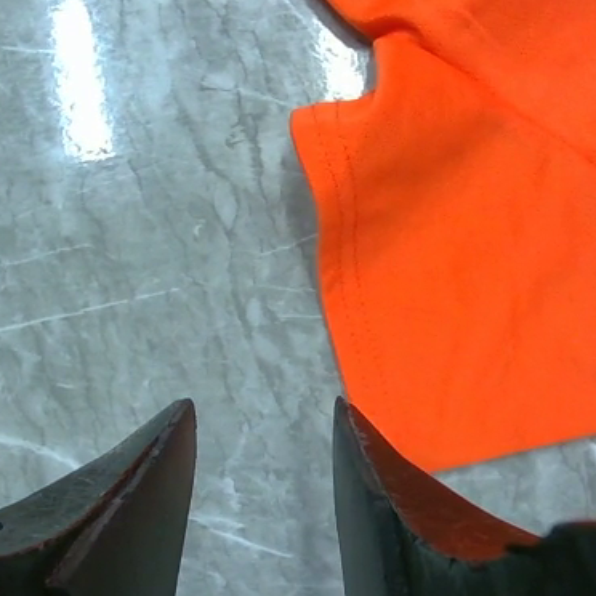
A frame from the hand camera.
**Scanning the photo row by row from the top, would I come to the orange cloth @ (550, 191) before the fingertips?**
Yes.

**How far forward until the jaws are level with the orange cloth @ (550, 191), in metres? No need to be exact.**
0.10 m.

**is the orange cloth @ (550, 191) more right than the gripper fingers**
Yes.

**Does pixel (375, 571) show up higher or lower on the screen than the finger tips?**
Lower.

